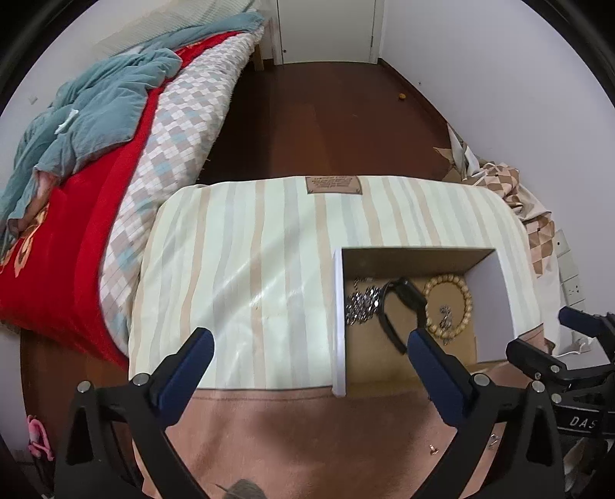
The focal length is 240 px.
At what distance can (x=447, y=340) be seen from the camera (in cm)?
22.0

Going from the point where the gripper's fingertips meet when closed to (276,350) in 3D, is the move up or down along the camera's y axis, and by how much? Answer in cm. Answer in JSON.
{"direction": "down", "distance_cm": 5.5}

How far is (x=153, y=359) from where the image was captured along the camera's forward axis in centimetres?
21.1

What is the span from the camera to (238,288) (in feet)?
0.809

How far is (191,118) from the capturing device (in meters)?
0.396

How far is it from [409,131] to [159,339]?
135.9cm

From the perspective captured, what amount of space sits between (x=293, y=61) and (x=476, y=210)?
2.093 m

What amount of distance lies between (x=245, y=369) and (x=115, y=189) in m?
0.336

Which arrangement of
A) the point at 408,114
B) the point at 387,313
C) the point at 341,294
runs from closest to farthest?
the point at 341,294 → the point at 387,313 → the point at 408,114

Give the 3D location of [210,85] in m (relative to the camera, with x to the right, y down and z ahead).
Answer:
(-0.274, -0.487, 0.475)

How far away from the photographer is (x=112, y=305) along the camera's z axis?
0.724 ft

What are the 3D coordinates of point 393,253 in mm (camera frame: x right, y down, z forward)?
(75, -6, 200)

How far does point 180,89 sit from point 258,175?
0.513 m

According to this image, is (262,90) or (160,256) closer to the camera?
(160,256)

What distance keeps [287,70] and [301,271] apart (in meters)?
1.938

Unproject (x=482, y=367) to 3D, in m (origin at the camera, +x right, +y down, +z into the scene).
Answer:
(0.176, 0.109, 0.173)

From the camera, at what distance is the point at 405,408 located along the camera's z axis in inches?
7.62

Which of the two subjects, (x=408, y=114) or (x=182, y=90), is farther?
(x=408, y=114)

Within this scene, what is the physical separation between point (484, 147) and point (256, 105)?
1.262 m

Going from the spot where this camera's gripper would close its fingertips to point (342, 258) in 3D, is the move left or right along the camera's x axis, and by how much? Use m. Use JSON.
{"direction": "right", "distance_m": 0.030}

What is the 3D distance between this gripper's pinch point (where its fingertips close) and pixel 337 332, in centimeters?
4.4

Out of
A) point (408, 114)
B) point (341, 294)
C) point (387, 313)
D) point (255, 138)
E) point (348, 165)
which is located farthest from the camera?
point (408, 114)

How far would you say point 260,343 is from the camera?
0.739 ft

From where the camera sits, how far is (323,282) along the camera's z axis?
0.826ft

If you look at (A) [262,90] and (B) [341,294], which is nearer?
(B) [341,294]

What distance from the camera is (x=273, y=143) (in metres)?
1.001

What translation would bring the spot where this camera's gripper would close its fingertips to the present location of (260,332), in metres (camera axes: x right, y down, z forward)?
(-0.050, 0.039, 0.099)
